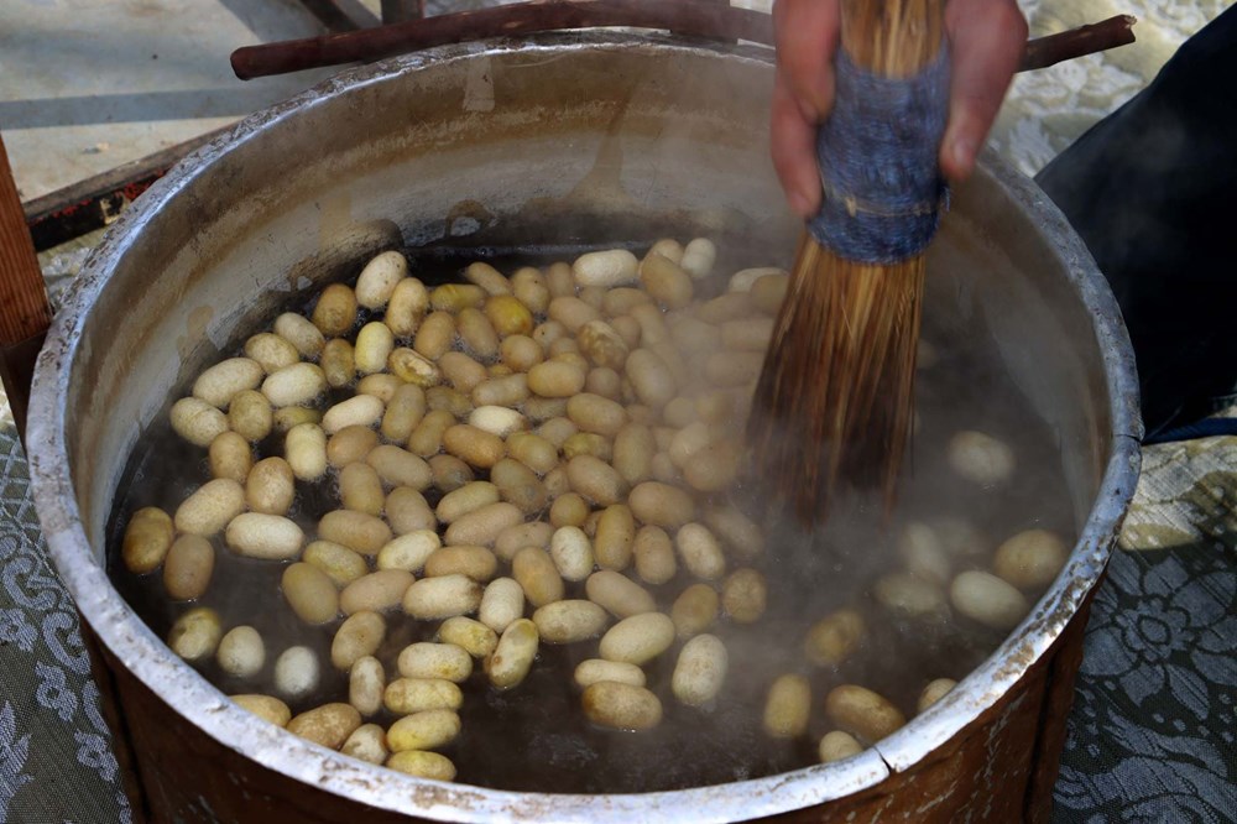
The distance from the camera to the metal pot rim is 685 mm.
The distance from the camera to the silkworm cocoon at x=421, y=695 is 859 mm.
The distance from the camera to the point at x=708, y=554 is 917 mm.
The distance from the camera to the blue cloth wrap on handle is 763 mm.
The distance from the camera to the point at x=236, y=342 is 1028 mm.
